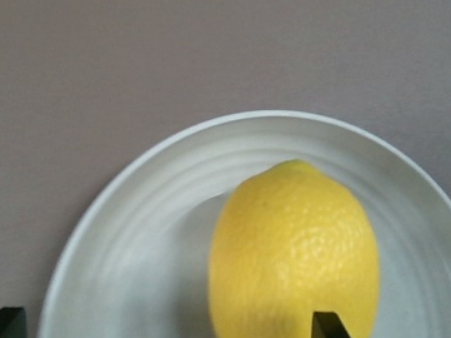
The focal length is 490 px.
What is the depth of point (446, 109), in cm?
25.9
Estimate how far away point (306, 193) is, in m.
0.174
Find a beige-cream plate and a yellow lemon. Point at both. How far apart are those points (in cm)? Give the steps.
Beige-cream plate: pixel (121, 269), depth ≈ 19.9 cm
Yellow lemon: pixel (295, 269), depth ≈ 15.9 cm
Difference in the image plane ≈ 6.4 cm
Depth difference = 19.9 − 15.9 = 4.0 cm
Distance = √(difference in the image plane² + depth difference²) = √(6.4² + 4.0²) = 7.5 cm
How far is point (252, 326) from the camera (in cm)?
16.2
